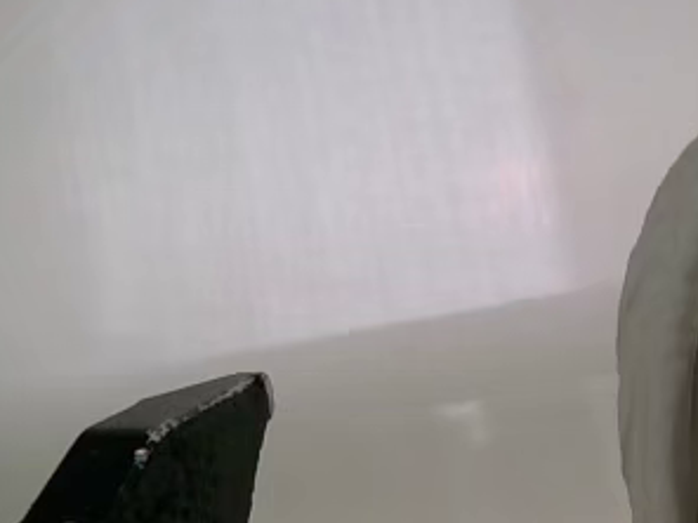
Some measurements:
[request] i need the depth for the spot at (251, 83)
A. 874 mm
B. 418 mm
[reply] A.
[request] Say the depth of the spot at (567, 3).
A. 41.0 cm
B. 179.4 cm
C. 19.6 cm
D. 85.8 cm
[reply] D.
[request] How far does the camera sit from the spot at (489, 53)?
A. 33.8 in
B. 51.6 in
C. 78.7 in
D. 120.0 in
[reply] A.
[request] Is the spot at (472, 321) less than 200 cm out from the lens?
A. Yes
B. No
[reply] A.
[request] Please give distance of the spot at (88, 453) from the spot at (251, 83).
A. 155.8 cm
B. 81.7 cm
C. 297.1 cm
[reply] B.
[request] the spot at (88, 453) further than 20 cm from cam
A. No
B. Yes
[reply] A.
